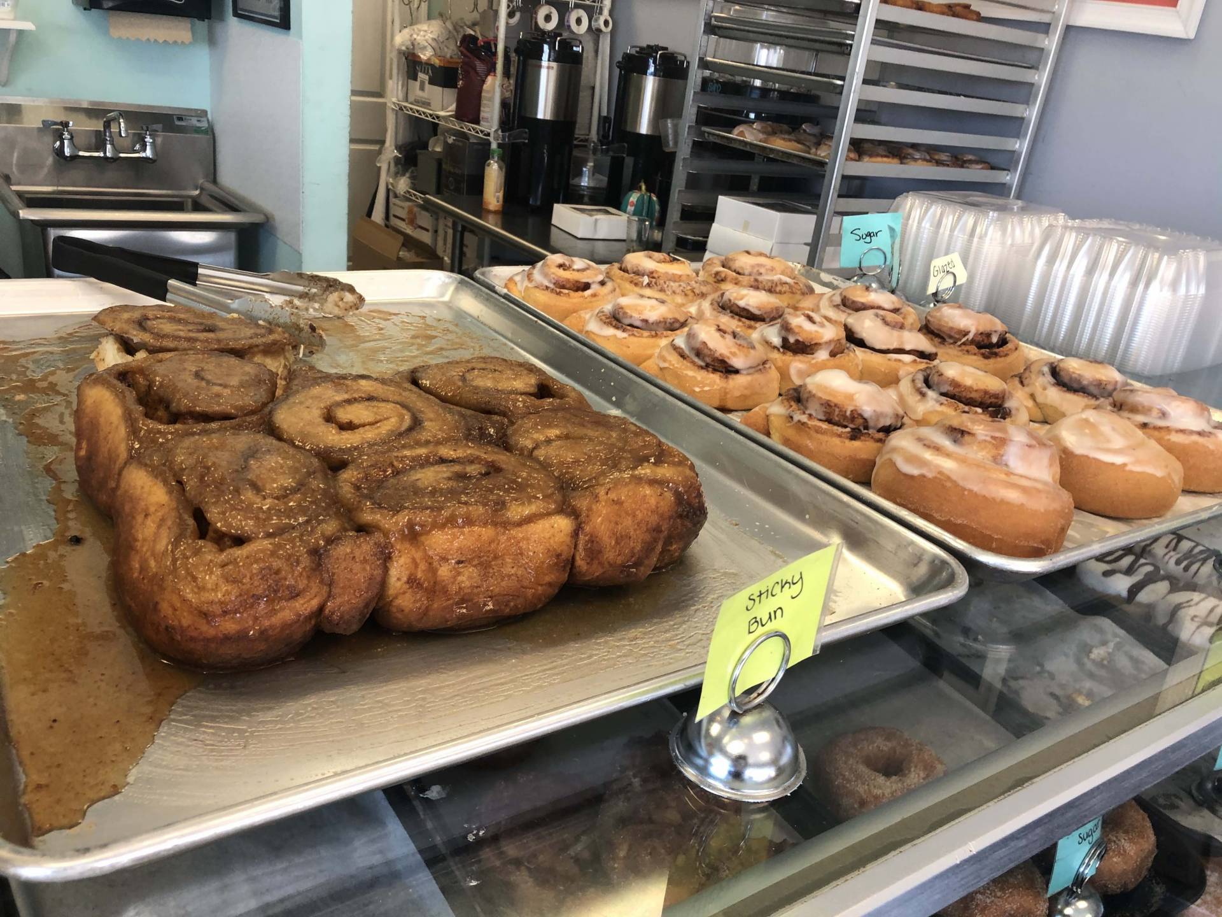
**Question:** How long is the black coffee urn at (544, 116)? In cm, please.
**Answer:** Around 35.1 cm, longest side.

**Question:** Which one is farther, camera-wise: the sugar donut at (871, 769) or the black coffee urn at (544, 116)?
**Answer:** The black coffee urn, by depth.

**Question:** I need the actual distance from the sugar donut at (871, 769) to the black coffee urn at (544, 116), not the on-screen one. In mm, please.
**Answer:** 1981 mm or so.

